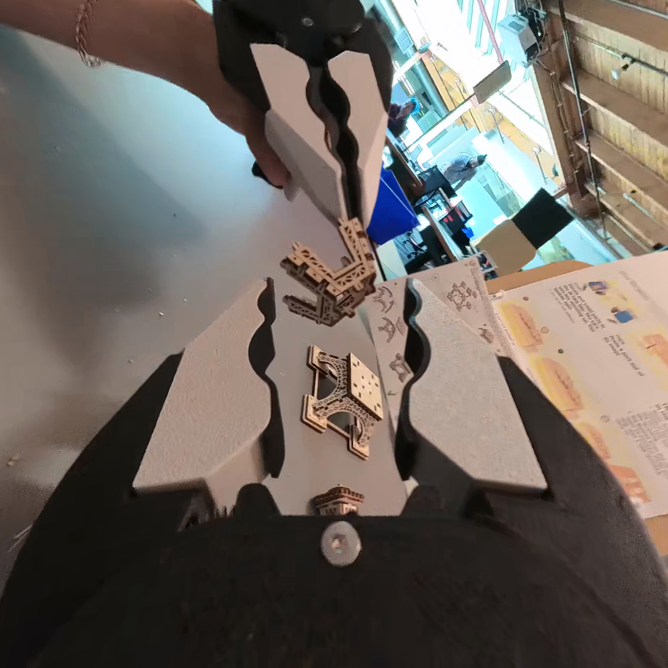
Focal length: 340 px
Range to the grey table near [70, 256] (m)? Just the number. 0.186
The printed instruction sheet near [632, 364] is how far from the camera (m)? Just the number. 0.390
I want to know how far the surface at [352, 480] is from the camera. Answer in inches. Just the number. 11.3
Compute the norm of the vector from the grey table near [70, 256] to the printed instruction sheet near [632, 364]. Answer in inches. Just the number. 21.3
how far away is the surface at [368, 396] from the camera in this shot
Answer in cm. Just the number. 29.8
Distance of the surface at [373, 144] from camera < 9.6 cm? no
